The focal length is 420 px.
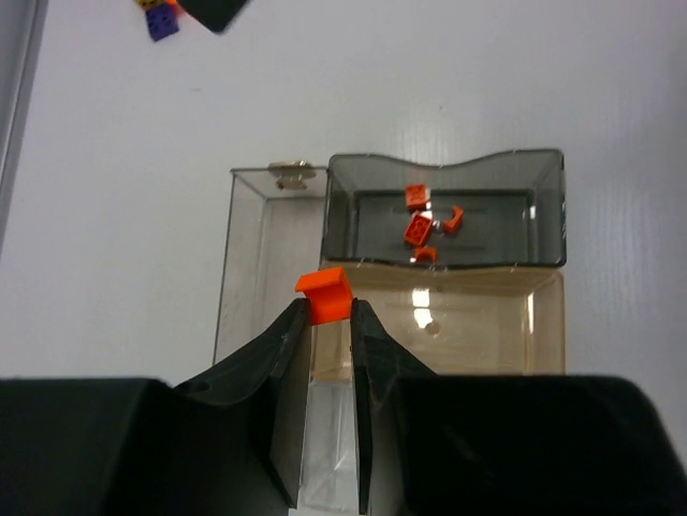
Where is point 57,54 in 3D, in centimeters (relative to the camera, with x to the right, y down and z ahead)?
(-33.1, -24.0, 47.5)

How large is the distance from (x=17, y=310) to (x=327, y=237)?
350 mm

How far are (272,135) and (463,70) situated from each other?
0.182 metres

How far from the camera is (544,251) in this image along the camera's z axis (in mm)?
303

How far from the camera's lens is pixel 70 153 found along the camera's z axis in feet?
1.459

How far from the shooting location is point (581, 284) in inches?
12.44

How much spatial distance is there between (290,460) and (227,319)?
249mm

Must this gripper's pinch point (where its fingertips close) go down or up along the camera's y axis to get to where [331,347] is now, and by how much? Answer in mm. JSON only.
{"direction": "down", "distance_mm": 47}

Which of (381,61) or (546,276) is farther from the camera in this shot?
(381,61)

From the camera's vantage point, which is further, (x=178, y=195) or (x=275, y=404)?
(x=178, y=195)

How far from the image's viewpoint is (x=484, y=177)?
0.323 meters

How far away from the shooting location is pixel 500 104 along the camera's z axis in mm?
354

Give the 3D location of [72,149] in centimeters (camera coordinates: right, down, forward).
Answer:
(-29.4, -12.2, 44.5)

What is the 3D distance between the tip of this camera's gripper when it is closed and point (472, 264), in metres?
0.166

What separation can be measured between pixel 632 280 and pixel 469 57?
22.8 centimetres

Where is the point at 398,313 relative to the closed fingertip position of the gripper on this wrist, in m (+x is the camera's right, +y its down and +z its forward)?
(0.048, 0.024, 0.192)

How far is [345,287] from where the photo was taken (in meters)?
0.140

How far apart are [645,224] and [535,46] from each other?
0.174 m

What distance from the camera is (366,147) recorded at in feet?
1.224

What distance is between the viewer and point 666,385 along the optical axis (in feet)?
0.960

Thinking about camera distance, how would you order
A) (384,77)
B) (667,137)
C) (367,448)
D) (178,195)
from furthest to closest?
(178,195) > (384,77) > (667,137) > (367,448)

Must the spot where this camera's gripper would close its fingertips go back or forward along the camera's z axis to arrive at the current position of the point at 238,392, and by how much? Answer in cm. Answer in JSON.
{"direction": "back", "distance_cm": 7.9}

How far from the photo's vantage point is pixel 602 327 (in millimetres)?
308

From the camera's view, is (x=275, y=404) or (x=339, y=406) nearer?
(x=275, y=404)

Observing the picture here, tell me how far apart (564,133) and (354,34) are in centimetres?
21.1

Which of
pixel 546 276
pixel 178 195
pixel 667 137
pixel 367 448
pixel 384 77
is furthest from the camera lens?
pixel 178 195

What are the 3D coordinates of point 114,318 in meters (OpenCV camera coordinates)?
(-0.221, 0.052, 0.397)
